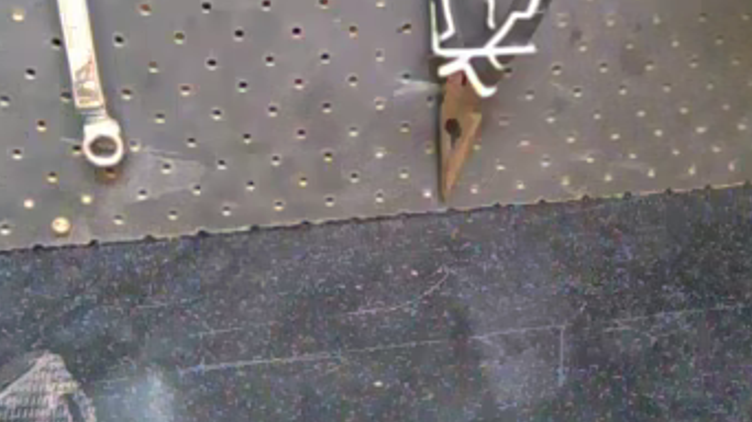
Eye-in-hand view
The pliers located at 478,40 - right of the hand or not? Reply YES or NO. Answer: YES.
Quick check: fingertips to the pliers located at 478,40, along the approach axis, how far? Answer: 25.3cm more.
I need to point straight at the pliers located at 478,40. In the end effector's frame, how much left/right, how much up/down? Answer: The gripper should go 2.2cm right and 3.9cm down.
